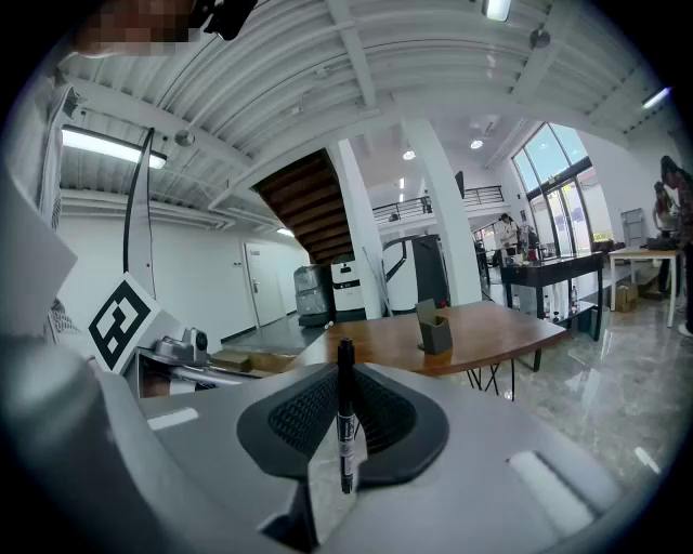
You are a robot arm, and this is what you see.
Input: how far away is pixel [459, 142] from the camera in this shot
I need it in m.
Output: 3.14
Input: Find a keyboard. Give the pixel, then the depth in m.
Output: can't see any keyboard
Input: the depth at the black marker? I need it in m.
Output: 0.10
